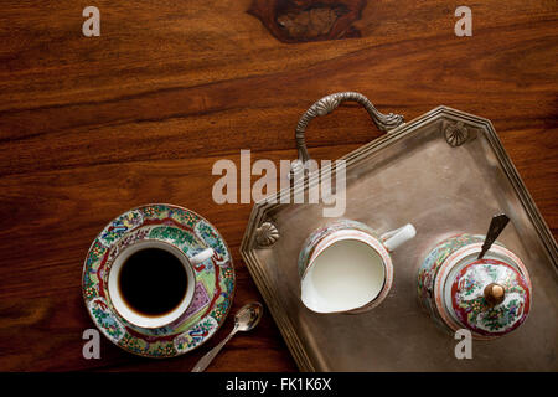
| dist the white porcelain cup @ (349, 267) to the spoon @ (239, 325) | 4.9 inches |
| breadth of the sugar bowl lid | 2.8 inches |
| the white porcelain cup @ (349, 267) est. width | 3.3 inches |
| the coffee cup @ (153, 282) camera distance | 21.7 inches |
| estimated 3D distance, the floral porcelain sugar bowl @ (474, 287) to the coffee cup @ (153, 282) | 11.6 inches |
